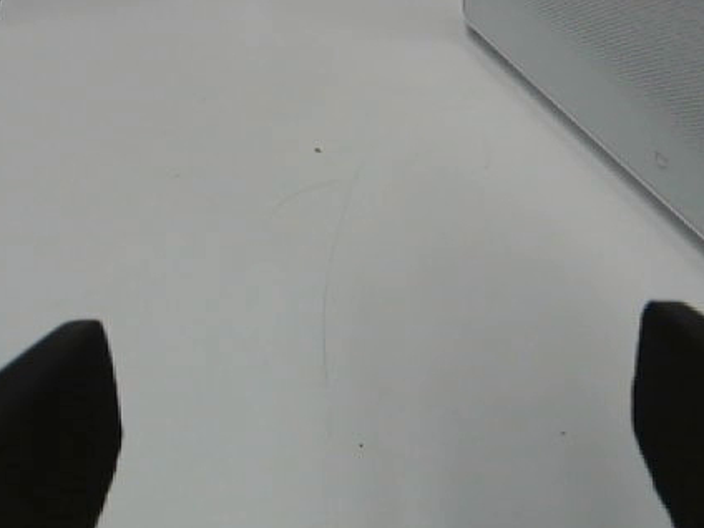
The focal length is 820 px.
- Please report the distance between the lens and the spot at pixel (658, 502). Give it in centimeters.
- ~35.8cm
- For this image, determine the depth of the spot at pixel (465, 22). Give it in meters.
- ~0.551m
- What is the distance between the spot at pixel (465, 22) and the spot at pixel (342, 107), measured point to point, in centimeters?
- ~11.2cm
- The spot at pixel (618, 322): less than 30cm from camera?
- No
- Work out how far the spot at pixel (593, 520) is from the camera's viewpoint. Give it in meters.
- ~0.358m
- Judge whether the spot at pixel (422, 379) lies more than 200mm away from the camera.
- Yes
